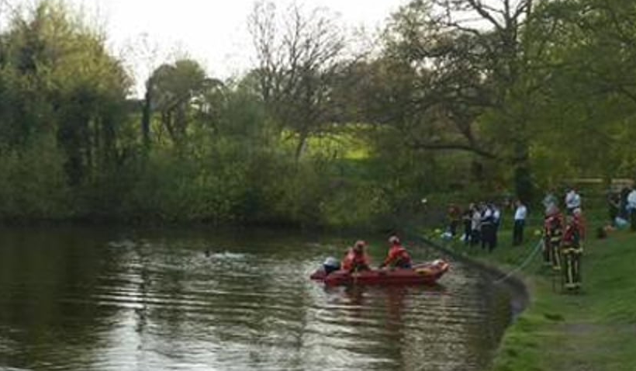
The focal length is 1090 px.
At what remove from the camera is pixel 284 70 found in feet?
260

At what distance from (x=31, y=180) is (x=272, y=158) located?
14576 millimetres

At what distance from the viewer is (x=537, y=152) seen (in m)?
47.1

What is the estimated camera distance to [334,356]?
1970cm

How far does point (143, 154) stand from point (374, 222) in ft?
57.9

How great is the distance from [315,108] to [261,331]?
53.1 metres

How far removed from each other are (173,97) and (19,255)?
32.3m

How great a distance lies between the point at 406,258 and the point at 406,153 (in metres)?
24.8

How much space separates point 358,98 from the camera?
5821cm

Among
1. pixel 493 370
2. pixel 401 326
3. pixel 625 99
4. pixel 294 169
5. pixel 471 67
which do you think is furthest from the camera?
pixel 294 169

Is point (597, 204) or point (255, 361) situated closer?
point (255, 361)

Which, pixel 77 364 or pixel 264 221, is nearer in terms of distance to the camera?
pixel 77 364

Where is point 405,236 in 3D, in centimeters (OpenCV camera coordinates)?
(453, 264, 5641)

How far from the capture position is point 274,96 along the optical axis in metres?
77.9

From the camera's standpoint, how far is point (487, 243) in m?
41.6

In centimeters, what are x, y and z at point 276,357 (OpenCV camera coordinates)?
(-75, 311, 1971)

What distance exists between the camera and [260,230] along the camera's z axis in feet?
208

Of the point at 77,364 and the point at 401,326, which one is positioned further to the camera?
the point at 401,326

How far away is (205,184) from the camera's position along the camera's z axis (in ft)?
219

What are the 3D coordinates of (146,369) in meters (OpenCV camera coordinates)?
(-2.92, 3.14, 18.68)

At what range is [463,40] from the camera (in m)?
53.4

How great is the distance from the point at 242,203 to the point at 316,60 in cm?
1629

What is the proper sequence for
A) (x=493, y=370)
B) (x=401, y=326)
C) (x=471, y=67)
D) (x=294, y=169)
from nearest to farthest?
(x=493, y=370), (x=401, y=326), (x=471, y=67), (x=294, y=169)
